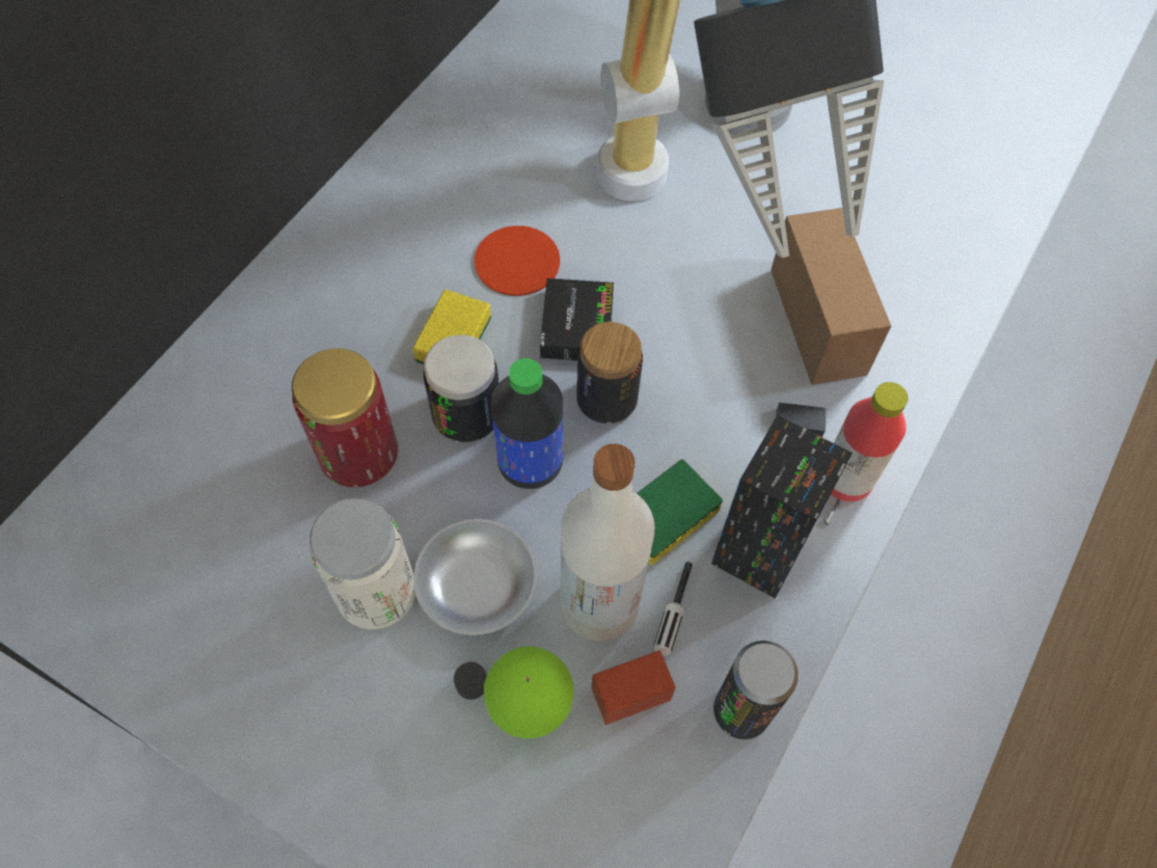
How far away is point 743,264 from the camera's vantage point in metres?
1.218

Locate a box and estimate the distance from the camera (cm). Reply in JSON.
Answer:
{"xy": [778, 504], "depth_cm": 87.3}

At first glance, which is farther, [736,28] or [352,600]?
[352,600]

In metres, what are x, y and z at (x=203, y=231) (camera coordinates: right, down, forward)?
(-0.394, -0.212, 1.109)

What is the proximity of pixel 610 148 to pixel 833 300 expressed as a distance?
0.349 metres

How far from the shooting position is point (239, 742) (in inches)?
37.48

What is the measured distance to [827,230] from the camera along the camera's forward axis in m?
1.121

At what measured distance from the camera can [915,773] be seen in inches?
62.06

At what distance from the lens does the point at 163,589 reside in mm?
1020

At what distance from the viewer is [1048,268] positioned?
6.669 ft

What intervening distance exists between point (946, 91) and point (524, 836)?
1044 millimetres

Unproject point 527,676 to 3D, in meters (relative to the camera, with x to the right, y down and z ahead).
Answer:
(-0.043, 0.207, 0.900)

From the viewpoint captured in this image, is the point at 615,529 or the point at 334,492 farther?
the point at 334,492

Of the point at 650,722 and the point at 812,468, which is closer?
the point at 812,468

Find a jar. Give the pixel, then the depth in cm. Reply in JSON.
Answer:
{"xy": [608, 372], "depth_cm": 102.5}

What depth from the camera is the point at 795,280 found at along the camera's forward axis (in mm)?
1134

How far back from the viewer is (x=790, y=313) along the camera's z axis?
1172mm

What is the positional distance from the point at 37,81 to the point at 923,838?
4.758 feet

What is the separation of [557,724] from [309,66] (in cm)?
73.5
